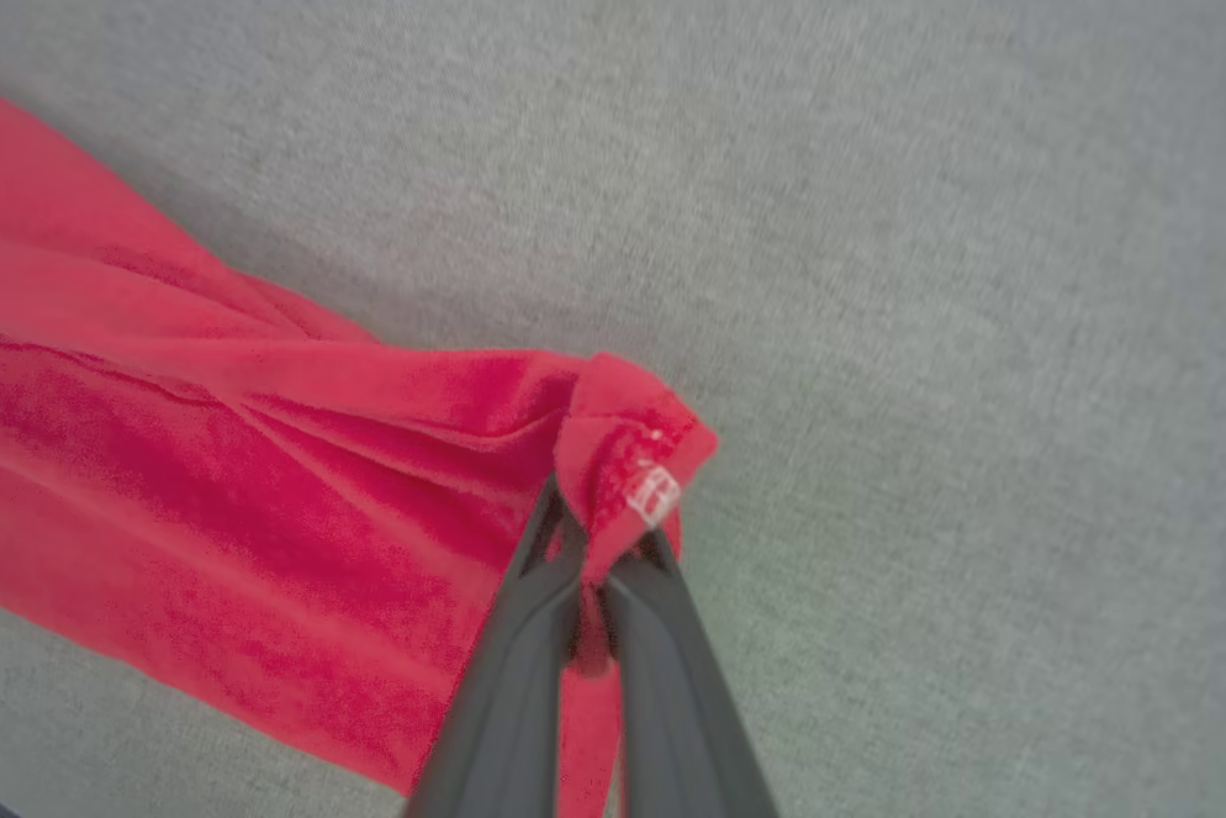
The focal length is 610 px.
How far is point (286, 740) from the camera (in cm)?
16.0
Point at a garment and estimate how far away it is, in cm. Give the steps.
Location: (223, 483)
Endpoints: (58, 631), (227, 267)
Size in the image = sqrt((227 - 58)^2 + (631 - 267)^2) = 401 px
True size ≈ 11.0 cm
Distance from the camera = focal length * true size / size in the image = 610 * 11.0 / 401 = 16.7 cm
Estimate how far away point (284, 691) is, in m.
0.158
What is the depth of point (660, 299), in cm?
16.5
